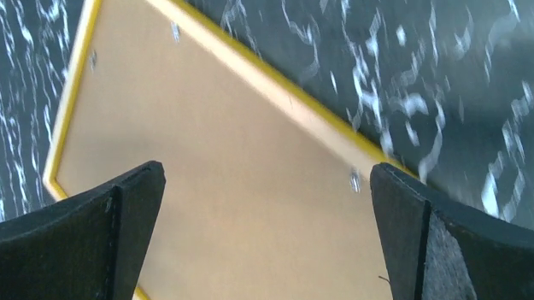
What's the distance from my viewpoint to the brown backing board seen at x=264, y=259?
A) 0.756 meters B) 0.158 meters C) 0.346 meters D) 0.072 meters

C

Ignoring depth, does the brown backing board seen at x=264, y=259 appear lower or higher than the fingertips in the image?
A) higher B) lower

B

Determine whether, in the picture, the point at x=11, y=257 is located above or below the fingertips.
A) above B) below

B

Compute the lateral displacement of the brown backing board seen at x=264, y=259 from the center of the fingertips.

0.010 meters left

